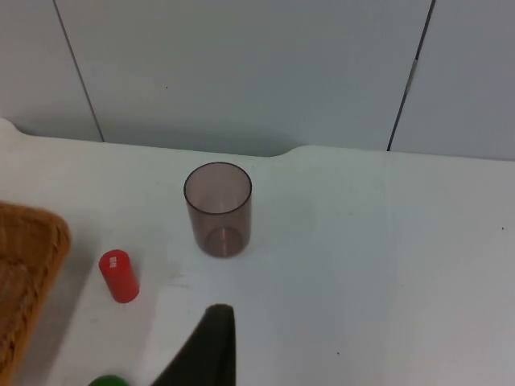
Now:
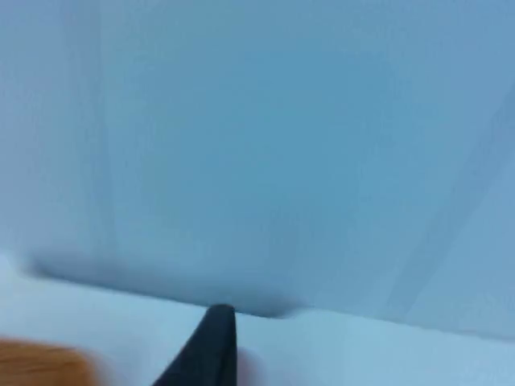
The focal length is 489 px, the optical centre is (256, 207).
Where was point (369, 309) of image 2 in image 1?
[367, 138]
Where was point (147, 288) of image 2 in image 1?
[143, 141]
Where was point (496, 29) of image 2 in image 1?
out of view
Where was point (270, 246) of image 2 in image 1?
[258, 72]
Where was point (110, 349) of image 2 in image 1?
[110, 192]
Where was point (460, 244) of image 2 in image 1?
[455, 40]
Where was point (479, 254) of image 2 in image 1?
[476, 51]
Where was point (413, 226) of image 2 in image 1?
[404, 23]
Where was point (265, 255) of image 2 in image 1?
[255, 84]
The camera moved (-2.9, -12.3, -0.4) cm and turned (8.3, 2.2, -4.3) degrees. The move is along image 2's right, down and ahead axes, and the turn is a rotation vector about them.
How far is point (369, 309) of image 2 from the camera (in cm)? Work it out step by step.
Same point in image 1: (367, 138)
Lens distortion: small
With the camera's turn undone = (367, 138) rotated by (-8.3, -2.2, 4.3) degrees = (349, 217)
Disparity in y = 217 - 309 = -92 px
Pixels from centre = 217 - 207 = 10 px
Depth = (focal length * move down - pixels from centre * move ahead) / disparity = (489 * (-12.3) - 10 * (-0.4)) / (-92) = (-6014.7 - (-4)) / (-92) = -6010.7 / (-92) = 65.3 cm
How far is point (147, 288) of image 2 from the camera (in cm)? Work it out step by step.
Same point in image 1: (143, 141)
Lens distortion: small
With the camera's turn undone = (143, 141) rotated by (-8.3, -2.2, 4.3) degrees = (127, 203)
Disparity in y = 203 - 288 = -85 px
Pixels from centre = 203 - 207 = -4 px
Depth = (focal length * move down - pixels from centre * move ahead) / disparity = (489 * (-12.3) - (-4) * (-0.4)) / (-85) = (-6014.7 - 1.6) / (-85) = -6016.3 / (-85) = 70.8 cm
